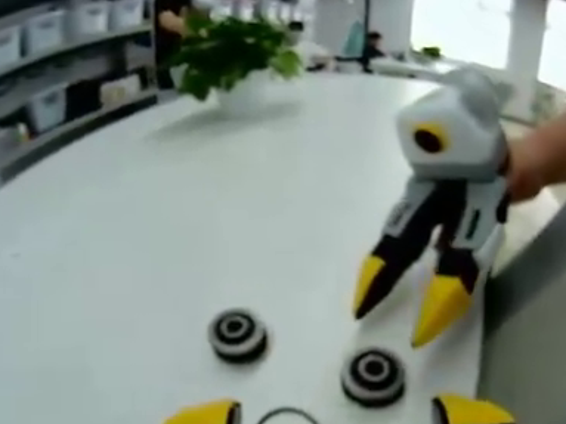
Prompt: Estimate depth: the surface at (183, 163).
Response: 563 mm

Prompt: ok so the surface at (290, 340) and the surface at (546, 95), which one is further away from the camera in this shot
Response: the surface at (546, 95)

Prompt: What distance is the surface at (379, 31) from the camera at?
Response: 4478 mm

Prompt: What's the distance from my viewpoint to the surface at (427, 167)?
Response: 221 mm

Prompt: depth from camera for the surface at (105, 420)
Response: 165 mm

Prompt: What's the depth to the surface at (294, 303)?
Response: 255 mm

Prompt: Can you measure the surface at (294, 303) to the surface at (546, 95)?
Response: 5549 mm

